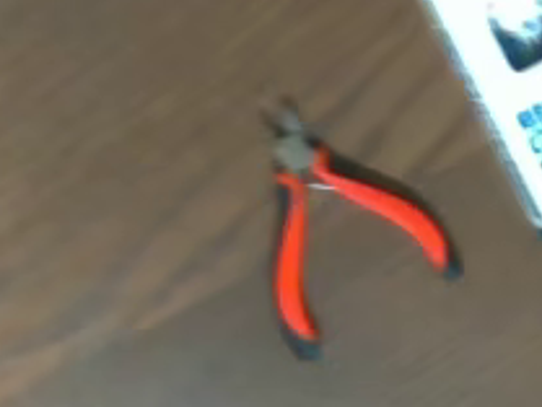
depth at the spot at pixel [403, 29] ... 15.0 in
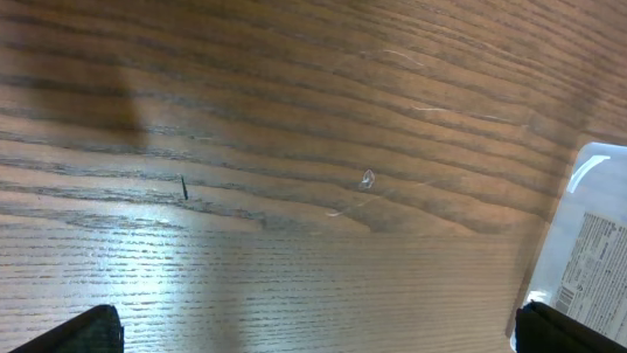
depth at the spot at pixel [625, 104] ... 10.1 in
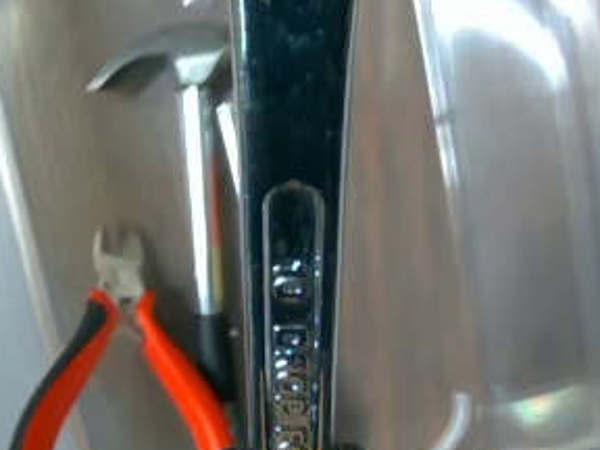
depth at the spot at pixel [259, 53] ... 2.4 in
